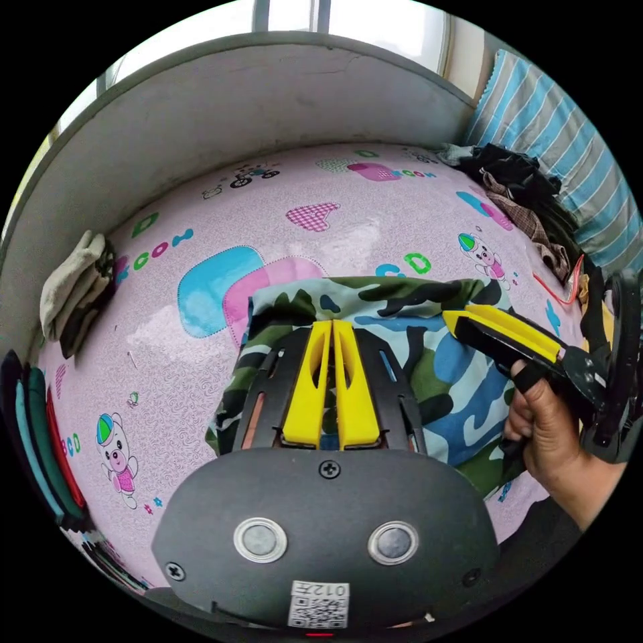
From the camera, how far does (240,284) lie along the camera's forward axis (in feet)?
0.787

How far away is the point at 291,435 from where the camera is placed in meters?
0.062

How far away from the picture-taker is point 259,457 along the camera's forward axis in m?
0.049

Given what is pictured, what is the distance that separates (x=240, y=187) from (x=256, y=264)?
290 millimetres

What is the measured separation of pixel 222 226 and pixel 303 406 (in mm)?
360

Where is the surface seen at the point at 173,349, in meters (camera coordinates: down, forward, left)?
(0.030, 0.199, 0.196)

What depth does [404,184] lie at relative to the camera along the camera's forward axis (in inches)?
15.21

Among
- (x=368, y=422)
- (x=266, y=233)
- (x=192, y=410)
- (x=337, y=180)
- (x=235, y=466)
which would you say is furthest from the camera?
(x=337, y=180)

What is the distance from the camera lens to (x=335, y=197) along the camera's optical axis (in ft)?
1.096

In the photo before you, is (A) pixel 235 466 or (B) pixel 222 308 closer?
(A) pixel 235 466

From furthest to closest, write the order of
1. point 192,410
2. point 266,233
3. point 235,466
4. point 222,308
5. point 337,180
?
point 337,180, point 266,233, point 222,308, point 192,410, point 235,466

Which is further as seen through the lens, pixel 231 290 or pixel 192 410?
pixel 231 290

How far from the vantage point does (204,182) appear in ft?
1.305

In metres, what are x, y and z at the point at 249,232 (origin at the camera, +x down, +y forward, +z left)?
(-0.160, 0.284, 0.126)

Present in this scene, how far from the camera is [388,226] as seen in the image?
0.979ft

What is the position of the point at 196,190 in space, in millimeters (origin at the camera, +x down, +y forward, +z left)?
(-386, 377, 359)

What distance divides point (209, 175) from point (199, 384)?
63.6 centimetres

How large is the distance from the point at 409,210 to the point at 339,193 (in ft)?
0.501

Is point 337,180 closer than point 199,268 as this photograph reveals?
No

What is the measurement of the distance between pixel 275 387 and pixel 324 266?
20.7cm

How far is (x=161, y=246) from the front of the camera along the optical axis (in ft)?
0.924

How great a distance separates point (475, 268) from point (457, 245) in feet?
0.196

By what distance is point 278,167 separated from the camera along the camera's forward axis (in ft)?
1.356
